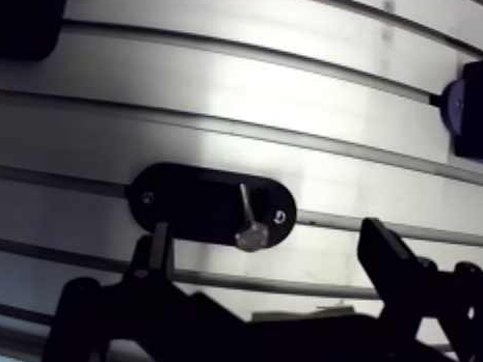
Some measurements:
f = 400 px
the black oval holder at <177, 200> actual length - 10.8 centimeters.
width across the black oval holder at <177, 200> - 4.4 centimeters.
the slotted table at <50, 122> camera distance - 23.8 centimeters.
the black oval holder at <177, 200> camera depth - 23.6 centimeters.
